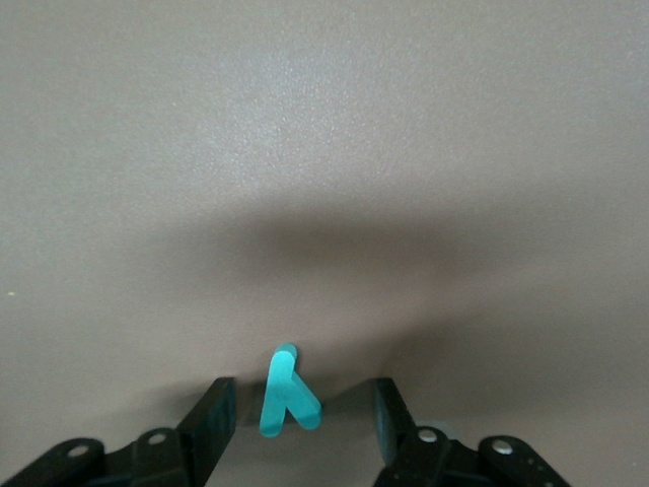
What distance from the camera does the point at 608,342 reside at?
145 millimetres

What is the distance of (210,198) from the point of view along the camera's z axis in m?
0.138

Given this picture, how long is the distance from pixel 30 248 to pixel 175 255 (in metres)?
0.053

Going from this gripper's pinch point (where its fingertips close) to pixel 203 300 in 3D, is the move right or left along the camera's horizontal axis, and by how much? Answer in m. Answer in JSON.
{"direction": "left", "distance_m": 0.035}

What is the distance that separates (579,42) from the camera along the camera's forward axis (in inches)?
5.09

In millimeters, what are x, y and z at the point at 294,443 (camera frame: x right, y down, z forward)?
(-13, 76, 151)

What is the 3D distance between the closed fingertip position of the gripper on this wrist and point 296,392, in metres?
0.024

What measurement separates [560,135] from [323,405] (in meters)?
0.129

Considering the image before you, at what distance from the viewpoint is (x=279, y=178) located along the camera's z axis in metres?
0.136

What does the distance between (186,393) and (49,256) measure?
0.232 feet

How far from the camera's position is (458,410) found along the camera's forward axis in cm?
14.9

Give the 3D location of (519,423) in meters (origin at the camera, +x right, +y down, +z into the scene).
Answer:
(0.074, 0.067, 0.150)

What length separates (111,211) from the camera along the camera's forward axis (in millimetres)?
138

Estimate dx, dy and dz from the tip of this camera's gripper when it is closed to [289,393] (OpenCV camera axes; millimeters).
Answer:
(-4, -10, -22)

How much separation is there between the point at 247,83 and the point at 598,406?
175mm

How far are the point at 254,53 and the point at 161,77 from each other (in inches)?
1.27

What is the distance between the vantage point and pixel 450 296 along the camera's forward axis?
142 mm

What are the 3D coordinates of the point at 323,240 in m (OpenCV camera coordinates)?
(-0.001, -0.003, 0.140)

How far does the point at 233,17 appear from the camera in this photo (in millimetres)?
129

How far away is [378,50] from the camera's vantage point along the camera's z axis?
13.0 cm

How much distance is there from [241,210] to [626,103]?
0.447 ft

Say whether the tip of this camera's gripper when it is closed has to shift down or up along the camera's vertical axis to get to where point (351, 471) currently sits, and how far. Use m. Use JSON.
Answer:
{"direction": "down", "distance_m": 0.025}
